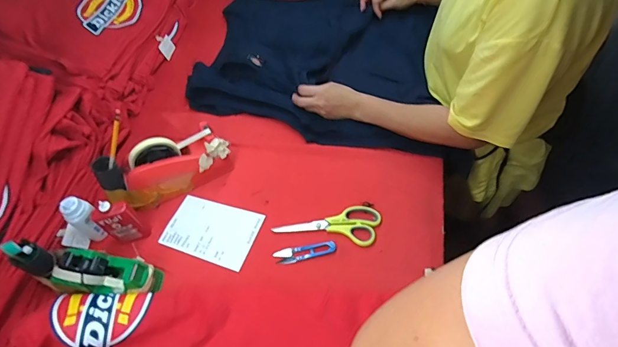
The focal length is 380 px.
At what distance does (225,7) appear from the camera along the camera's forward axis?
3.573 feet

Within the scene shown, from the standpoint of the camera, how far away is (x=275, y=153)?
772 mm

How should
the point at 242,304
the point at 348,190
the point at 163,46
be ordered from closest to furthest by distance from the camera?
the point at 242,304
the point at 348,190
the point at 163,46

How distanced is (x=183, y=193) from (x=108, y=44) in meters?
0.416

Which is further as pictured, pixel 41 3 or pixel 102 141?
pixel 41 3

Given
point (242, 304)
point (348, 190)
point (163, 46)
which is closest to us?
point (242, 304)

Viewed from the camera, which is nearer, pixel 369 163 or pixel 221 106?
pixel 369 163

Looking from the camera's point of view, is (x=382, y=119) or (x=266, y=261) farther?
(x=382, y=119)

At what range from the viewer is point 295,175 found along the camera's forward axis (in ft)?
2.420

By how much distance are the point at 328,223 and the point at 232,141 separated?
286 millimetres

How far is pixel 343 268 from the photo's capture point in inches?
24.44

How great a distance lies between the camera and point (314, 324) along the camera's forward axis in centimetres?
56.7

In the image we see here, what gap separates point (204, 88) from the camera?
33.73 inches

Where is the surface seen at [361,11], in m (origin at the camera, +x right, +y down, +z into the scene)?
(0.132, -0.410, 0.951)

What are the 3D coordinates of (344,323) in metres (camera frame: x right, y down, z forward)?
(0.054, 0.227, 0.570)

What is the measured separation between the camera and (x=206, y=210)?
71.7 centimetres

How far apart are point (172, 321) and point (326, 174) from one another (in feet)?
1.193

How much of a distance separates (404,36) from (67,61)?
2.478 feet

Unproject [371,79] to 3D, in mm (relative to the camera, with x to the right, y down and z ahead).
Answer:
(142, -211, 847)

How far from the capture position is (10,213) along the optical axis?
62.8cm

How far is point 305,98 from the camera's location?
2.501 feet

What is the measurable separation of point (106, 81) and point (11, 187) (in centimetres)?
29.0

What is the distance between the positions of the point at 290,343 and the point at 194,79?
2.053 feet
